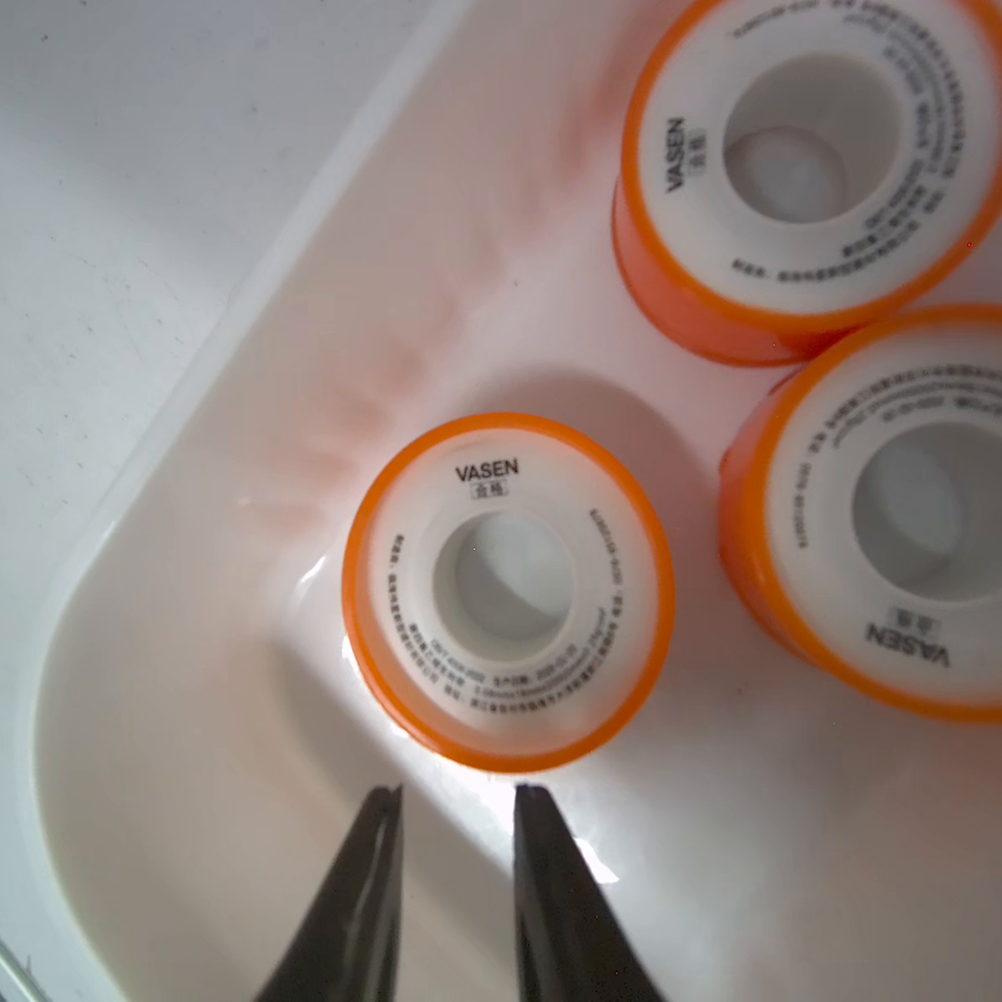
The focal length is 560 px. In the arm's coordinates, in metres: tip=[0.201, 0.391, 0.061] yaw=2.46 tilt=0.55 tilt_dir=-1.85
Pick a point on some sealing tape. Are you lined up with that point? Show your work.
Sealing tape: at (506, 589)
Where the gripper would land: (472, 769)
Offset right in the picture ≈ 0.003 m
Offset up in the picture ≈ 0.032 m
Picture right, in the arm's axes = (cos(yaw), sin(yaw)) = (cos(2.46), sin(2.46)) = (-0.777, 0.630)
Picture up, in the arm's axes = (-sin(yaw), cos(yaw)) = (-0.630, -0.777)
Move = offset right × picture right + offset up × picture up = 0.003 × (-0.777, 0.630) + 0.032 × (-0.630, -0.777) = (-0.022, -0.023) m
New position = tip + move = (0.201, 0.391) + (-0.022, -0.023) = (0.179, 0.368) m
Distance to move = √((-0.022)² + (-0.023)²) = 0.032 m
Lined up (within 0.02 m)? 0.032 ≥ 0.02, so no
